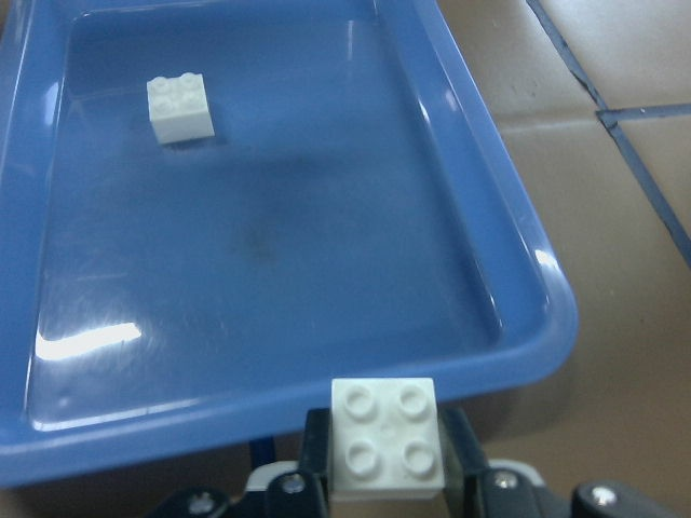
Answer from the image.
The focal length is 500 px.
Operator: Find the difference in distance from the camera, the surface at (577,362) versus the surface at (17,428). In centimeters, please. Digits only.
Robot: 3.7
Operator: How far off is the surface at (533,138) from whoever took this picture? In centimeters, please. Digits only.
Robot: 31.3
Operator: Depth to the surface at (578,52), please. In centimeters, please. Digits only.
Robot: 36.0
Operator: From where this photo was taken, how far away is the surface at (149,404)? In centimeters, please. Digits only.
Robot: 21.7
Operator: Which one is closer up, the surface at (240,503) or the surface at (585,202)?
Robot: surface at (240,503)
